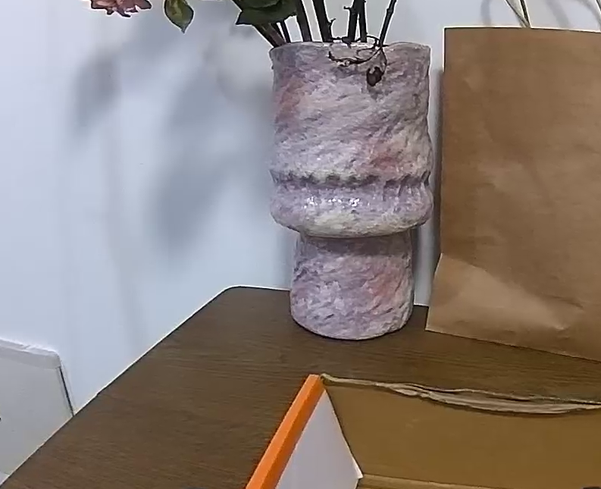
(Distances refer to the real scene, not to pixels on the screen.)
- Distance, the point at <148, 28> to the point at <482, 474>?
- 56.6 cm
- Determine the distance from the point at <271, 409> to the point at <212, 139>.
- 32.7 cm
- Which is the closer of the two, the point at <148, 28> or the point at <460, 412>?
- The point at <460, 412>
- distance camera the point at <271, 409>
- 38.6 cm
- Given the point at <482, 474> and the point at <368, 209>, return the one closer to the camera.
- The point at <482, 474>
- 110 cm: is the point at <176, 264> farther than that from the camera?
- No
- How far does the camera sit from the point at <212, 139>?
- 60.7 cm
